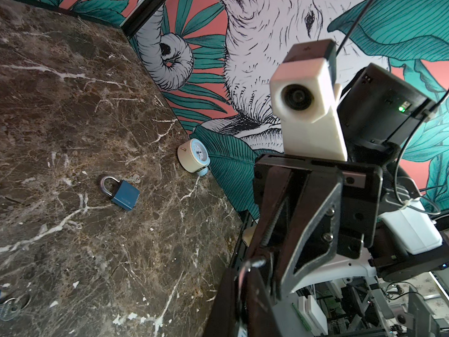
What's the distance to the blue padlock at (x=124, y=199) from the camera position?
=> 15.4in
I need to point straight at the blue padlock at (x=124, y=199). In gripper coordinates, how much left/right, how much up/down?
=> left by 8.3in; down by 5.9in
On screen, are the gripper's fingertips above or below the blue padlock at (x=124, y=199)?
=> below
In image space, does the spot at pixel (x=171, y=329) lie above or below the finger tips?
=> below
